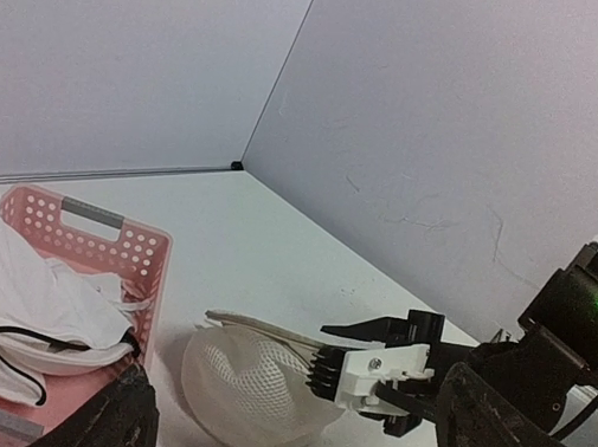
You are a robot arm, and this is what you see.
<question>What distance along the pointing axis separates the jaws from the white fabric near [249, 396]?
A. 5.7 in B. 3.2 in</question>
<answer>A</answer>
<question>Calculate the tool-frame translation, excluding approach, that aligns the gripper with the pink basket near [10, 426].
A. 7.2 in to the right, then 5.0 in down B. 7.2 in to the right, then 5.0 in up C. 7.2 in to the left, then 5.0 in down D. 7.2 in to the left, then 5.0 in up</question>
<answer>C</answer>
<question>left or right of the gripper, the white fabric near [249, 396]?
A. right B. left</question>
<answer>B</answer>
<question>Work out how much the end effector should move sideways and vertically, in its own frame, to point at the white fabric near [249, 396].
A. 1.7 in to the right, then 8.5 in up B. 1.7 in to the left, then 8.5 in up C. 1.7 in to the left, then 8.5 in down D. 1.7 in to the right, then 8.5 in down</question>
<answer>C</answer>
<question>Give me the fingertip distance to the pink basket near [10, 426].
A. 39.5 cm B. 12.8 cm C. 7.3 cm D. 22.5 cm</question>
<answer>D</answer>
